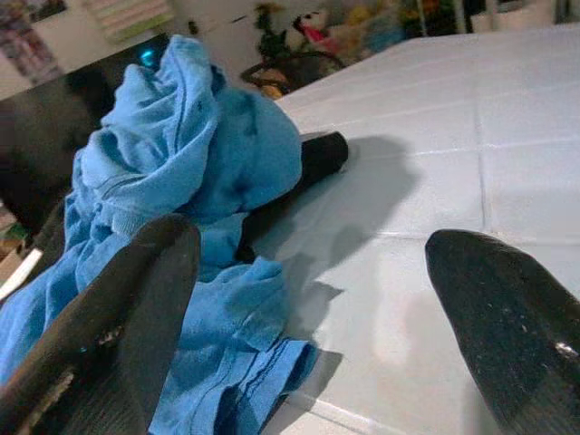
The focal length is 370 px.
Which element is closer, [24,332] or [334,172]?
[24,332]

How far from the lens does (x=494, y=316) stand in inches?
2.90

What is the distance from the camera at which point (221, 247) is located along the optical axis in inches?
9.12

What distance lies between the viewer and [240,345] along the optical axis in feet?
0.569

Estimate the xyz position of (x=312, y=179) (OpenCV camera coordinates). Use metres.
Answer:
(0.015, -0.033, 0.335)

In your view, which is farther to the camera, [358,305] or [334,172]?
[334,172]

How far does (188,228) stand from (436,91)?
40.8 centimetres

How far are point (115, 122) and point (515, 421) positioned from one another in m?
0.287

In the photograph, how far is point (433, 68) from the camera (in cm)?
52.0

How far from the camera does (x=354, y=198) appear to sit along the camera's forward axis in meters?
0.292

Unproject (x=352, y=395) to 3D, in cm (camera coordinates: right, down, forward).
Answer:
(2.4, 7.4, 15.1)

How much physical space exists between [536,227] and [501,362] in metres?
0.149

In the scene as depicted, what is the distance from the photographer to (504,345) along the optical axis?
7.1 cm

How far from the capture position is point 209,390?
0.532ft

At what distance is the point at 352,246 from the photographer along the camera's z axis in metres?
0.238

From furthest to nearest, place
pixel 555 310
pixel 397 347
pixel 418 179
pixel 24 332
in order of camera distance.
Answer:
1. pixel 418 179
2. pixel 24 332
3. pixel 397 347
4. pixel 555 310

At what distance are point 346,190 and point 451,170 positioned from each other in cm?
8.2

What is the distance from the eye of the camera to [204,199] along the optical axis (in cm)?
25.8

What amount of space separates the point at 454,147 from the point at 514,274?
24.9cm

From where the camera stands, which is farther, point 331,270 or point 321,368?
point 331,270

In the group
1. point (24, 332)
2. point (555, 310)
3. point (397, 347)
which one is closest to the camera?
point (555, 310)

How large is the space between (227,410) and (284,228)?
6.11 inches

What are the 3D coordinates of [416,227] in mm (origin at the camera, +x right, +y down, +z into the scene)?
(75, 7, 230)
